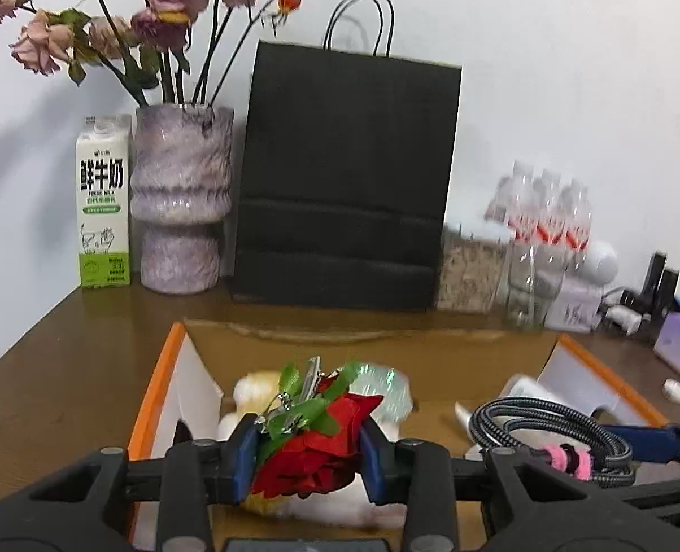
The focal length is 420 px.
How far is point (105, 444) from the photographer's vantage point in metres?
0.243

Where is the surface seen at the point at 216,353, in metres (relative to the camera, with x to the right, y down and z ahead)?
(-0.089, 0.055, 0.293)

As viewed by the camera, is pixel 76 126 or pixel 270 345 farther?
pixel 76 126

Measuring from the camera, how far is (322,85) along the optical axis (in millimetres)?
469

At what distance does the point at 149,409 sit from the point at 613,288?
0.849 meters

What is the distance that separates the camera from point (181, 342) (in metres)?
0.264

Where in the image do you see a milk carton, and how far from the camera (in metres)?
(104, 205), 0.482 metres

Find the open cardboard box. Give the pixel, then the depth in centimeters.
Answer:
[426,349], 32.3 centimeters

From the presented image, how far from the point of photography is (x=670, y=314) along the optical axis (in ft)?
1.670

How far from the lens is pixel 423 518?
6.5 centimetres

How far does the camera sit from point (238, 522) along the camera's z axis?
7.76 inches

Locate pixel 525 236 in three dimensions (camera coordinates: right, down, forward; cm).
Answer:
(28.2, -6.4, 59.9)

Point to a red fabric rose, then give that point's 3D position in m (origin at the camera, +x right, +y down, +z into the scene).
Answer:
(318, 454), at (-0.006, 0.055, 0.122)

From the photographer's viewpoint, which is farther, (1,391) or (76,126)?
(76,126)

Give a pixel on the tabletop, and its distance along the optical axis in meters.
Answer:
(30, 372), 0.301 meters

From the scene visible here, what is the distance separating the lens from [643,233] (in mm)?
697

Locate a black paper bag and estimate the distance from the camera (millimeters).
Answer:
(347,180), 502 millimeters

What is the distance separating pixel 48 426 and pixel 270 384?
17.8 centimetres

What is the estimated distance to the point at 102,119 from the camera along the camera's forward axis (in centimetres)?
47.1

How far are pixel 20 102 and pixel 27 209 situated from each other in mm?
186

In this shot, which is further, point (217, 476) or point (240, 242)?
point (240, 242)

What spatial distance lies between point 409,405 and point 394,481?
0.560 ft
